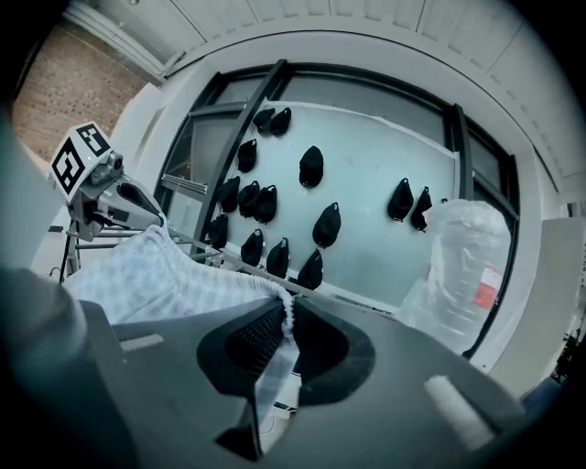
The surface at 335,294 is at a depth of 779 millimeters.
The distance from the camera to the surface at 394,154 is 724 millimeters.
Relative to the camera, the surface at 353,140 sits at a depth of 791 millimeters.
Measured from the camera, the farther of the surface at 407,218 and the surface at 200,111 is the surface at 200,111.
Measured point to point, the surface at 200,111 and the surface at 204,144 are 364 millimeters apart.
